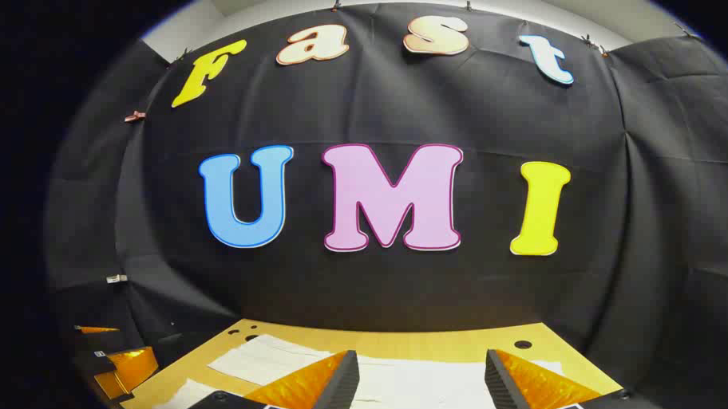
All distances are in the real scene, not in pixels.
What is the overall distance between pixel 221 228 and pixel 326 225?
0.30 metres

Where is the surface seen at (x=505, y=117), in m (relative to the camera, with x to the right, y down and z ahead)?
(0.304, -0.241, 0.489)

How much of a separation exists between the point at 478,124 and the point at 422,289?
1.481 ft

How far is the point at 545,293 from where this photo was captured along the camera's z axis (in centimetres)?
50.3

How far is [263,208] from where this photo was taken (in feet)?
1.90

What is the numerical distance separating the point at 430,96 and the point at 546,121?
0.29 metres

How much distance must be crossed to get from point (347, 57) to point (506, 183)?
50.7cm

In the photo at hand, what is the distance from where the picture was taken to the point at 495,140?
497 millimetres

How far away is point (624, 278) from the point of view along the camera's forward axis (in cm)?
39.0

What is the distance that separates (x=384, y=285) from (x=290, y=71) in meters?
0.64

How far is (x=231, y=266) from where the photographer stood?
0.60m

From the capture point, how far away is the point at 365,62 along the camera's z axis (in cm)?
51.8

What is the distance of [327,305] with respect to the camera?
0.59 m

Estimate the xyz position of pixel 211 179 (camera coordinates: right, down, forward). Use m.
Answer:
(-0.413, -0.090, 0.595)

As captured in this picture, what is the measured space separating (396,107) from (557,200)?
44.8cm

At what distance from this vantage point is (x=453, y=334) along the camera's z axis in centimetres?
54.4

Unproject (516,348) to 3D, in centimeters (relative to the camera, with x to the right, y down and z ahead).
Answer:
(34.1, 37.5, 42.4)

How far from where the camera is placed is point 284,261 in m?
0.60
